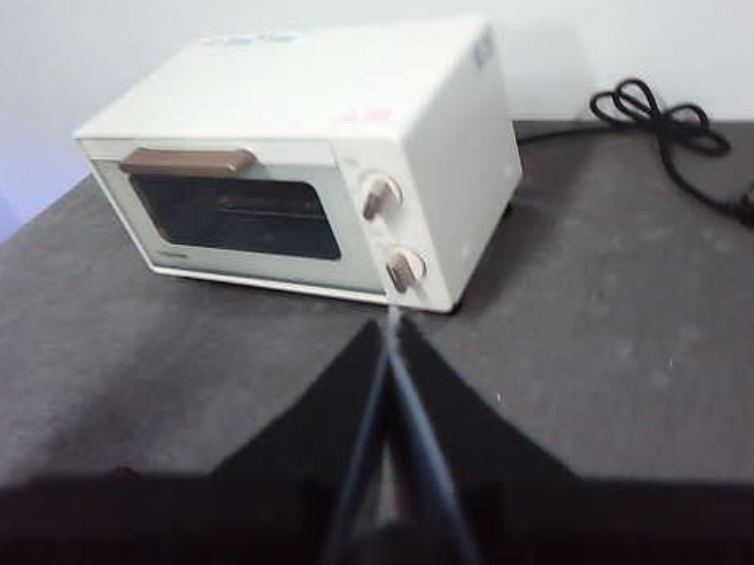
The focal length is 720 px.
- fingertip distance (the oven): 43.8 cm
